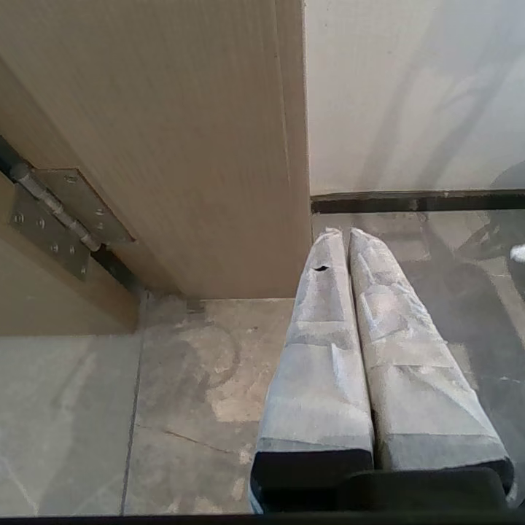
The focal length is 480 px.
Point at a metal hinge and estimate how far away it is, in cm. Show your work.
Position in the image: (65, 219)
Edge pixels: (29, 239), (91, 187)
Apparent size = √((91 - 29)² + (239 - 187)²) = 81 px
Real size ≈ 7.7 cm
Distance = focal length × real size / apparent size = 480 × 7.7 / 81 = 45.6 cm
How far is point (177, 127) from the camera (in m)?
0.362
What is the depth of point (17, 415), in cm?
67.0
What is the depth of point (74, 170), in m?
0.421
